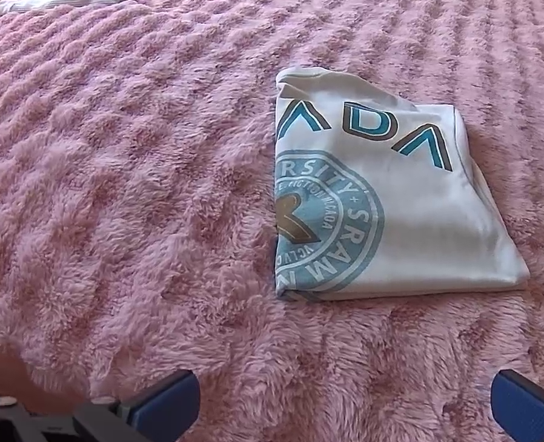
(1) Who's closer to the camera, pixel (x=107, y=325) or pixel (x=501, y=191)?
Solution: pixel (x=107, y=325)
(2) how far is it the white T-shirt at (x=391, y=197) to the pink fluffy blanket at (x=94, y=184)
Solution: ~328 millimetres
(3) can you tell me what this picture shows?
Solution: a folded white shirt with a teal and brown print lies on a fluffy pink blanket, with a gripper's blue fingertips at the bottom edge.
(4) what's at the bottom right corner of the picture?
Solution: a dark blue gripper finger
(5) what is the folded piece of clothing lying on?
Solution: a pink fluffy blanket
(6) Give the depth of the pink fluffy blanket at (x=94, y=184) relative to the camera.
Solution: ~491 millimetres
(7) In this image, which is closer: the white T-shirt at (x=391, y=197) or pixel (x=71, y=28)?
Solution: the white T-shirt at (x=391, y=197)
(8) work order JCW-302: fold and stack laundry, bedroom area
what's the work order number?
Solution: JCW-302
